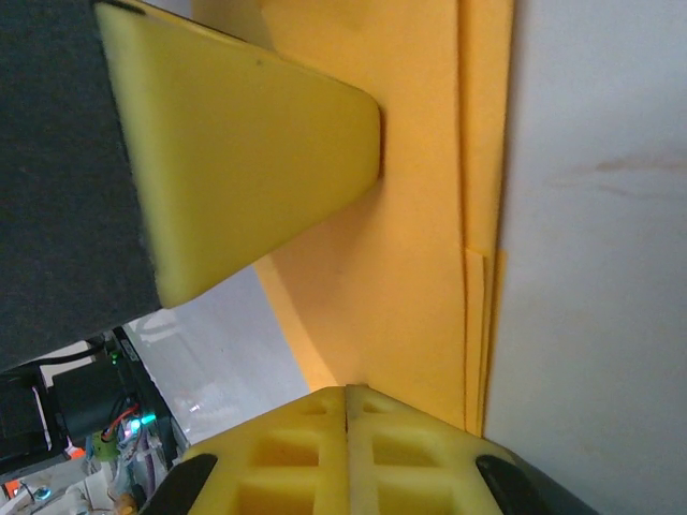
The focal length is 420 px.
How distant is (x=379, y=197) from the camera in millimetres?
73

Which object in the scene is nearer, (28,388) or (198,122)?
(198,122)

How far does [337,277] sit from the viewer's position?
0.292 feet

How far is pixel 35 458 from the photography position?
0.329 metres

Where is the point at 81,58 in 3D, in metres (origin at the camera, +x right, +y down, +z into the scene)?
(-0.024, -0.019, 0.039)

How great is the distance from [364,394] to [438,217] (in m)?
0.041

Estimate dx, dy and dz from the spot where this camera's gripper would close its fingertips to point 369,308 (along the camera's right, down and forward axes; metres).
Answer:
(0.004, -0.024, -0.011)

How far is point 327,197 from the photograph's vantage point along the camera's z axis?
63mm

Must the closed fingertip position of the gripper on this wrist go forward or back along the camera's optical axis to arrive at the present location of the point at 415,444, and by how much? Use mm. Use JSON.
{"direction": "back", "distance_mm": 22}

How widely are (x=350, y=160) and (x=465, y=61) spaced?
0.020m

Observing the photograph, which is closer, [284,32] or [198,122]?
[198,122]

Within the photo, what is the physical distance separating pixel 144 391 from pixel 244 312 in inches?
10.55

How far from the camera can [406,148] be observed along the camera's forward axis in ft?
0.213

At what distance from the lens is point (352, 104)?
6.0 centimetres

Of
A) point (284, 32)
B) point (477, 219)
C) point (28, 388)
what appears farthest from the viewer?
point (28, 388)

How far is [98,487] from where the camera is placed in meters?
1.147

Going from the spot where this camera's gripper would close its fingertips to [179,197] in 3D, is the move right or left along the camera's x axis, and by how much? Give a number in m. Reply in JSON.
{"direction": "left", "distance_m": 0.019}

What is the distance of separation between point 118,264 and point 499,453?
6.0 cm

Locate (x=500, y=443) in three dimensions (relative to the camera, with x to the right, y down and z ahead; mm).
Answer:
(25, 30, 67)

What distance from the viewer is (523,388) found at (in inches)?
2.38

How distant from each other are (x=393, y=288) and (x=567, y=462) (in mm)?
37

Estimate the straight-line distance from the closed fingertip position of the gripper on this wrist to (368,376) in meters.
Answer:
0.010

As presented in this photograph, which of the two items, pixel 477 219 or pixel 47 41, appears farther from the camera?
pixel 477 219

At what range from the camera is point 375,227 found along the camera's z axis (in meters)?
0.076

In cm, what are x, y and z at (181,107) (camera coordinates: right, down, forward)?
(-1.7, -1.6, 4.5)

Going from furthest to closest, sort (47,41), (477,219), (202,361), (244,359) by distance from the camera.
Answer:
(202,361)
(244,359)
(477,219)
(47,41)
